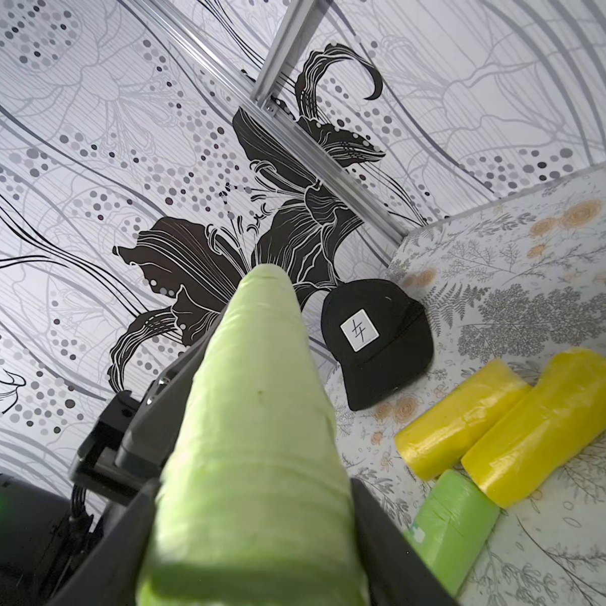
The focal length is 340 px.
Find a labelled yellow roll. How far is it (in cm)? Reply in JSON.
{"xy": [435, 440], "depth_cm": 34.8}
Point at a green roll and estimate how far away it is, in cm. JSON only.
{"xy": [448, 533], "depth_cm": 28.7}
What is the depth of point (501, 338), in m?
0.40
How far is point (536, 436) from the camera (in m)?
0.28
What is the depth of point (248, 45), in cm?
62.3
